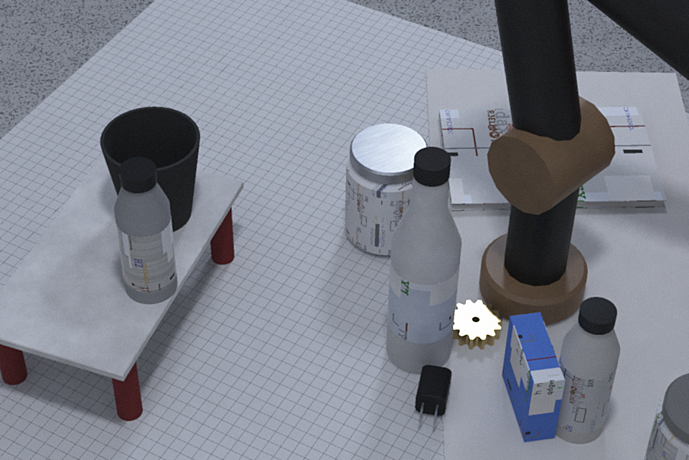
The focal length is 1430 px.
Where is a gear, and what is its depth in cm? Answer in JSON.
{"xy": [476, 325], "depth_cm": 131.7}
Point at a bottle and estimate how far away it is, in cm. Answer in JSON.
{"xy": [588, 371], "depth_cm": 117.2}
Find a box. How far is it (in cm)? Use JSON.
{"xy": [532, 376], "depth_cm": 118.7}
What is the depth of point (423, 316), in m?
1.241
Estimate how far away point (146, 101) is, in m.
1.569
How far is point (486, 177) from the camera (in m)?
1.468
